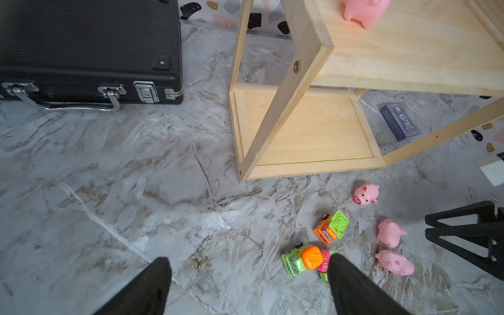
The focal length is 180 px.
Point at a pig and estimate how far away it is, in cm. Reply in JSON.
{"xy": [392, 260], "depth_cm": 28.6}
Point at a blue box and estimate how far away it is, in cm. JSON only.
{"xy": [403, 127], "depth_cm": 41.7}
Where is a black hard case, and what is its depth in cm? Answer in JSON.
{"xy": [76, 46], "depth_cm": 24.8}
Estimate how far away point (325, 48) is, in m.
0.091
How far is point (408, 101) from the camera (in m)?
0.493
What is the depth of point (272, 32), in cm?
48.9
